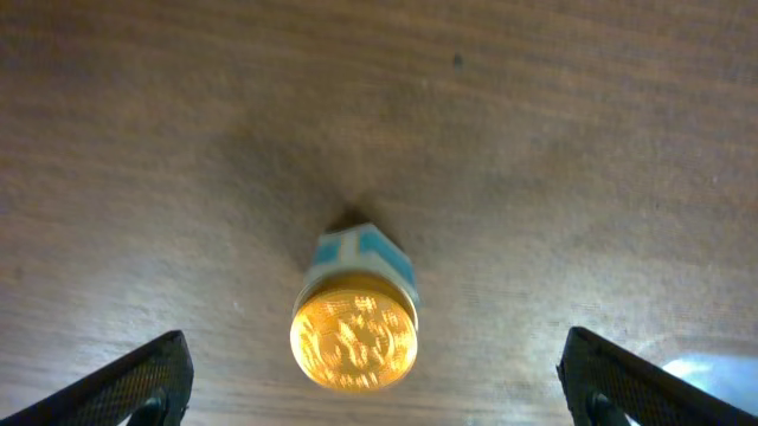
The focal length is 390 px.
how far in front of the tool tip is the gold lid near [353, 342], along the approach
1.8 cm

